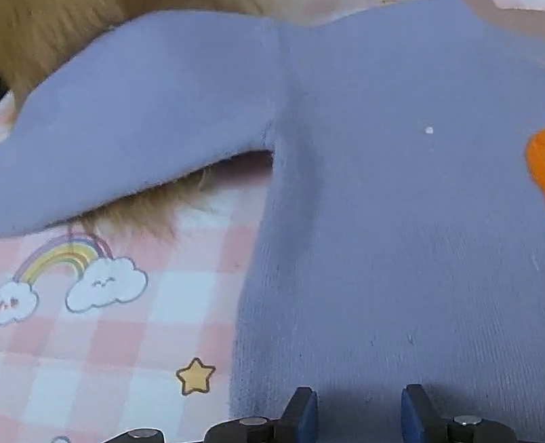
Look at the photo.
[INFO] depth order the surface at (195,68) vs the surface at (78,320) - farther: surface at (195,68)
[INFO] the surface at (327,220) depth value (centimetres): 22
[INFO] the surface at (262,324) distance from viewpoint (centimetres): 19
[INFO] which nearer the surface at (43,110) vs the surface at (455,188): surface at (455,188)
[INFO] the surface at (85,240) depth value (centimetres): 26
